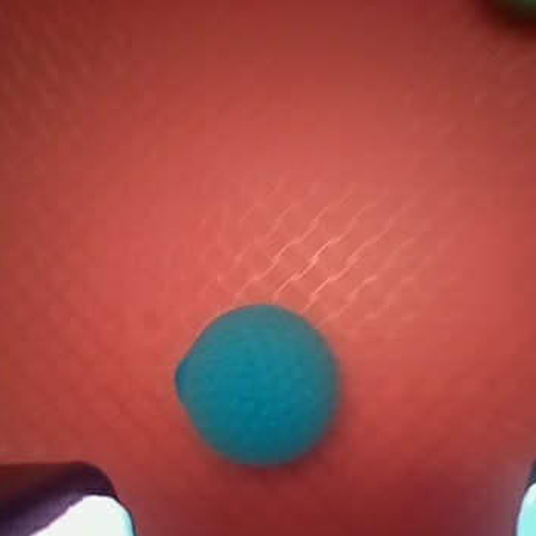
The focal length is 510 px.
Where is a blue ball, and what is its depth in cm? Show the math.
Pixel: (258, 382)
Edges: (194, 422), (328, 349)
Size in the image = sqrt((328 - 194)^2 + (422 - 349)^2) = 153 px
Real size ≈ 3.9 cm
Depth = focal length * real size / size in the image = 510 * 3.9 / 153 = 13.0 cm
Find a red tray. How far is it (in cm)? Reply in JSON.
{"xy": [522, 221], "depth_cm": 16.2}
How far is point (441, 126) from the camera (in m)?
0.165
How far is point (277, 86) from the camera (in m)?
0.166
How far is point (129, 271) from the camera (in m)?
0.160
